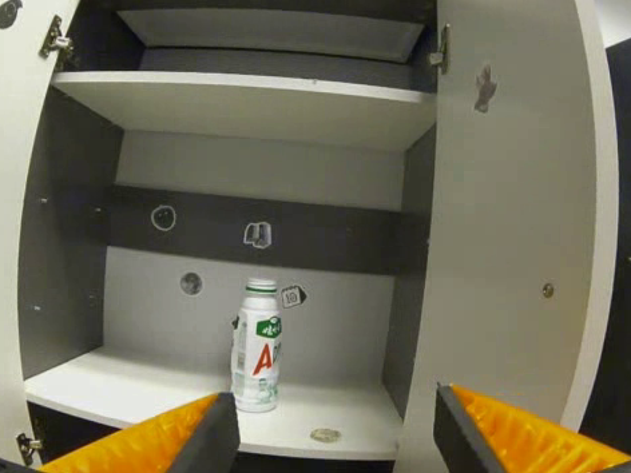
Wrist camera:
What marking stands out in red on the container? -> A big red letter A is printed on its front.
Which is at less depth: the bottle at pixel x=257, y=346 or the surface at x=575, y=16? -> Between the bottle at pixel x=257, y=346 and the surface at x=575, y=16, the one closer to the camera is the surface at x=575, y=16.
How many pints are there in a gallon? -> Eight pints
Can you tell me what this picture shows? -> It shows an open cabinet with a white bottle standing on a shelf, seen from between two orange and black gripper fingers.
